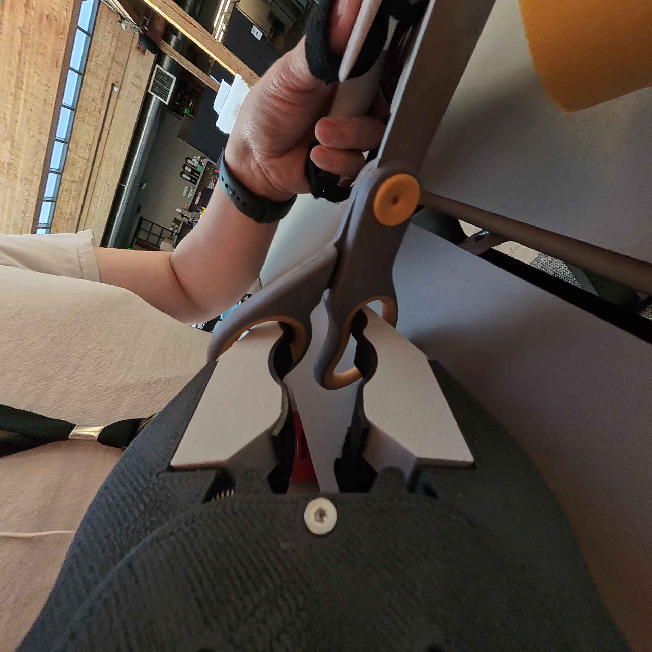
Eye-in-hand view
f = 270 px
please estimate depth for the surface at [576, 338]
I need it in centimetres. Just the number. 9.5
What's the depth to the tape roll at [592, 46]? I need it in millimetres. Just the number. 69
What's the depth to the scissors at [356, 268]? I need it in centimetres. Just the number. 10.3
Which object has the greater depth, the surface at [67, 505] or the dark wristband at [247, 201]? dark wristband at [247, 201]
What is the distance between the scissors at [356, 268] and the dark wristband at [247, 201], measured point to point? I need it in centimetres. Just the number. 17.0
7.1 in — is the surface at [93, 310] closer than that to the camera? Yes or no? no
